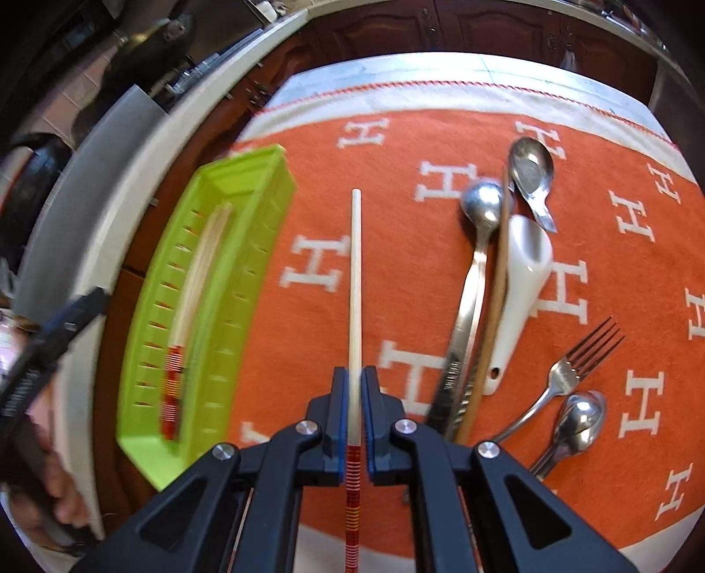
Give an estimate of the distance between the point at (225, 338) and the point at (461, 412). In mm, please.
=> 158 mm
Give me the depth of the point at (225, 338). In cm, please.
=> 17.2 cm
